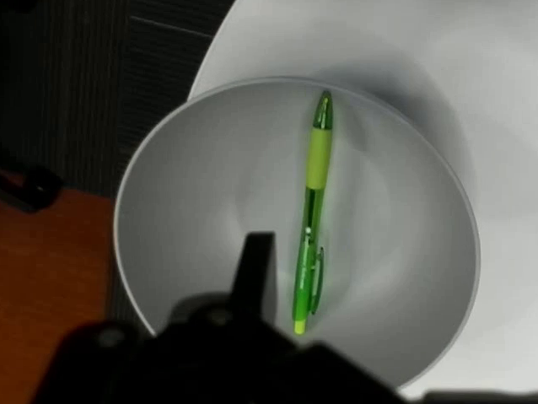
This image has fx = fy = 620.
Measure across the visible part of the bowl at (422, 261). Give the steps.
Physical span ≈ 16.9 cm
Edges: (120, 181), (479, 262)
Apparent span = √((479 - 120)² + (262 - 181)²) = 368 px
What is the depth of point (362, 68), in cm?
31.7
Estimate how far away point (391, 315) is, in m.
0.335
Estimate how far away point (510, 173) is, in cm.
32.5
